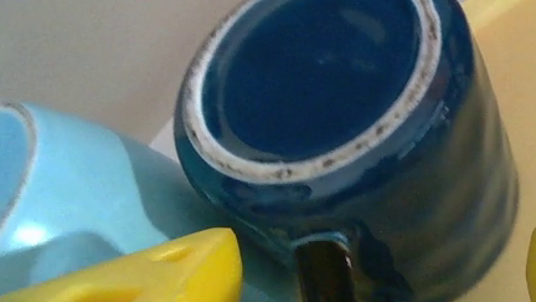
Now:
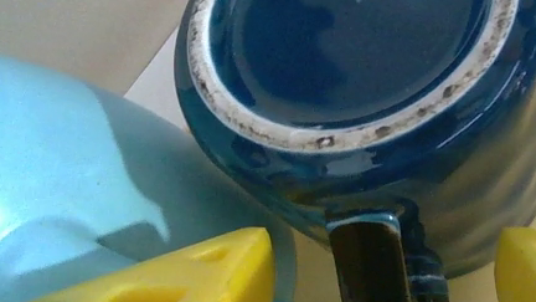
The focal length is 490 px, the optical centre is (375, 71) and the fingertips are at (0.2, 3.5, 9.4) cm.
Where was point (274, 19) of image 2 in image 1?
[252, 79]
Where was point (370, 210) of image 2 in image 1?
[323, 231]
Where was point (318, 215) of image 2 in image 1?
[283, 237]
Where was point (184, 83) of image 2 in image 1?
[179, 133]
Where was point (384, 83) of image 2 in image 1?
[332, 125]
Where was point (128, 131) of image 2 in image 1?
[146, 172]
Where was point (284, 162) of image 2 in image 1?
[253, 192]
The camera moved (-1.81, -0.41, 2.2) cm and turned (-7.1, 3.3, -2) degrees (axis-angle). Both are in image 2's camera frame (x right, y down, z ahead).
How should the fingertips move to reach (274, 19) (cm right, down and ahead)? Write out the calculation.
Same point in image 1: (252, 79)
Lens distortion: small
With the camera's turn undone = (252, 79) rotated by (7.1, -3.3, 2) degrees = (221, 13)
Disparity in x = 221 - 274 = -53 px
Pixels from centre = 221 - 375 = -154 px
Depth = (focal length * move right - pixels from centre * move ahead) / disparity = (490 * (-1.81) - (-154) * 2.2) / (-53) = (-886.9 - (-338.8)) / (-53) = -548.1 / (-53) = 10.3 cm
Right of the camera = (x - centre x) * depth / focal length = (274 - 375) * 10.3 / 490 = -2.1 cm
Down from the camera = (y - centre y) * depth / focal length = (19 - 71) * 10.3 / 490 = -1.1 cm
Offset = (right, down, depth) - fingertips = (-2.1, -1.1, 10.3) - (0.2, 3.5, 9.4) = (-2.3, -4.6, 0.9) cm
Would the fingertips close on that exact spot? no
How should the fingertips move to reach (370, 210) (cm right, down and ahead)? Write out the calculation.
Same point in image 1: (323, 231)
Lens distortion: small
With the camera's turn undone = (323, 231) rotated by (7.1, -3.3, 2) degrees = (292, 165)
Disparity in x = 292 - 370 = -78 px
Pixels from centre = 292 - 375 = -83 px
Depth = (focal length * move right - pixels from centre * move ahead) / disparity = (490 * (-1.81) - (-83) * 2.2) / (-78) = (-886.9 - (-182.6)) / (-78) = -704.3 / (-78) = 9.0 cm
Right of the camera = (x - centre x) * depth / focal length = (370 - 375) * 9.0 / 490 = -0.1 cm
Down from the camera = (y - centre y) * depth / focal length = (210 - 71) * 9.0 / 490 = 2.6 cm
Offset = (right, down, depth) - fingertips = (-0.1, 2.6, 9.0) - (0.2, 3.5, 9.4) = (-0.3, -0.9, -0.4) cm
Would the fingertips close on that exact spot? yes
